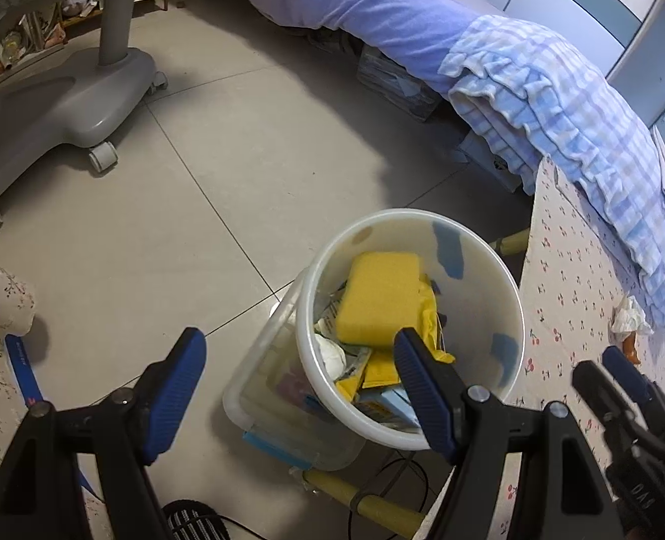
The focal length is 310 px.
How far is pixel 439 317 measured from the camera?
0.336 metres

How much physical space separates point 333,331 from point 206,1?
1582 mm

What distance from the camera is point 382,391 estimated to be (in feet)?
0.772

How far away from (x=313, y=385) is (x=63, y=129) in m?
0.683

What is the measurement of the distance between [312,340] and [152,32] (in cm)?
125.5

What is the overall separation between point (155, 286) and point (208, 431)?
0.823ft

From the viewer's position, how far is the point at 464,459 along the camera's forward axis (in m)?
0.058

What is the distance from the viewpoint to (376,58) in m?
0.750

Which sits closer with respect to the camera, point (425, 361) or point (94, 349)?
point (425, 361)

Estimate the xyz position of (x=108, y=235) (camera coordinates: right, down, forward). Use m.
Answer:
(-0.405, -0.058, 0.453)

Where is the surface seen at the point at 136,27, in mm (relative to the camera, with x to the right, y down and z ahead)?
(-746, -957, 746)

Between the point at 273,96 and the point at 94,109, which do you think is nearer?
the point at 94,109

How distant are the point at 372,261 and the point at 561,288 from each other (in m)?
0.230

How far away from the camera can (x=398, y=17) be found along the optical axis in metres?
0.494

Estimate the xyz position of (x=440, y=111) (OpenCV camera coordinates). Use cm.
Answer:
(38.5, -53.7, 92.2)

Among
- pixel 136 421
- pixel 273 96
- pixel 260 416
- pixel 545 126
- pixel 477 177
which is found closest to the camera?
pixel 136 421

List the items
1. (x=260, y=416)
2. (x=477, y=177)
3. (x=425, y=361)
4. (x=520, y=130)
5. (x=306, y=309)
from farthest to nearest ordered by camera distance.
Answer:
(x=477, y=177) → (x=520, y=130) → (x=260, y=416) → (x=306, y=309) → (x=425, y=361)

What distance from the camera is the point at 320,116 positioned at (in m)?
0.729

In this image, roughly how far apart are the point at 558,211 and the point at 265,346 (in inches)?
16.98

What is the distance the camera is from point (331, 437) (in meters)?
0.333

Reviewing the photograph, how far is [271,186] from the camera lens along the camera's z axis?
597 millimetres

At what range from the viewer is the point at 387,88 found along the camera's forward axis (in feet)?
2.662

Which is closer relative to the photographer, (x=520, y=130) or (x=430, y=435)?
(x=430, y=435)
